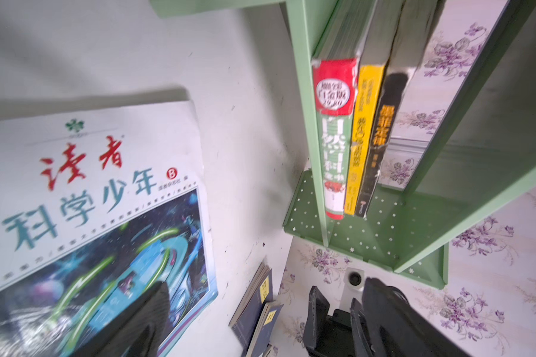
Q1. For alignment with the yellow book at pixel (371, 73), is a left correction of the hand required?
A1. no

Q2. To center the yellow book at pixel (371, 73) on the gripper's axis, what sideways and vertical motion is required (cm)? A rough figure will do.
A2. right: 7 / up: 9

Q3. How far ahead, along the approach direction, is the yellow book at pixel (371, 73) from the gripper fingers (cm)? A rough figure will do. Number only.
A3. 7

